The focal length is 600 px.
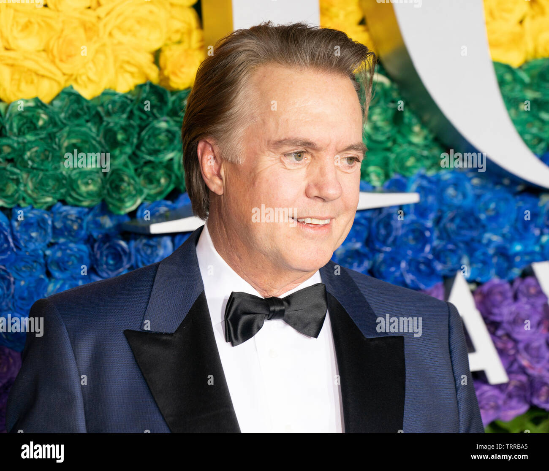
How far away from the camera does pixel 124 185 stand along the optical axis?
2.51m

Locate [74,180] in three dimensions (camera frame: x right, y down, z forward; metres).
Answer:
(-0.83, -0.23, 2.51)

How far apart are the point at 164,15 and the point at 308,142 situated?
146cm

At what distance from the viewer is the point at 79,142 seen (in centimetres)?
249

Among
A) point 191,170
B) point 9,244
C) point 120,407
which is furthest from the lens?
point 9,244

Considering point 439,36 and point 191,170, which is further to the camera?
point 439,36

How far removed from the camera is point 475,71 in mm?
2691

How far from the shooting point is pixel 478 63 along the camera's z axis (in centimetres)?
269

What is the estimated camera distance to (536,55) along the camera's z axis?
9.38 feet

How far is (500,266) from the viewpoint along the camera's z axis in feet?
9.36

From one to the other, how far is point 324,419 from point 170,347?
43cm

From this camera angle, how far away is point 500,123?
2686 mm

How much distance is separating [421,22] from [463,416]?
175cm

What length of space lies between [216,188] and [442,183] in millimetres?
1516

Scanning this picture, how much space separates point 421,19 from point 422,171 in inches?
26.3

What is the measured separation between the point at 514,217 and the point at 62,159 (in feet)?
6.75

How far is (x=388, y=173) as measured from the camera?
2.79 metres

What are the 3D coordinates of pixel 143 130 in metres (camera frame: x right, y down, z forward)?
(-0.56, -0.45, 2.57)

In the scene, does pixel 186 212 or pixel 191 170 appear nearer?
pixel 191 170

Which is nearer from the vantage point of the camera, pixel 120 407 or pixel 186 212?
pixel 120 407

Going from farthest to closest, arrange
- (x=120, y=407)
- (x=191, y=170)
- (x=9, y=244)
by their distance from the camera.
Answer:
(x=9, y=244)
(x=191, y=170)
(x=120, y=407)

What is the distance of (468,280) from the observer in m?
2.85

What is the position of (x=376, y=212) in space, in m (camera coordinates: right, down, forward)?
(0.47, -0.11, 2.77)
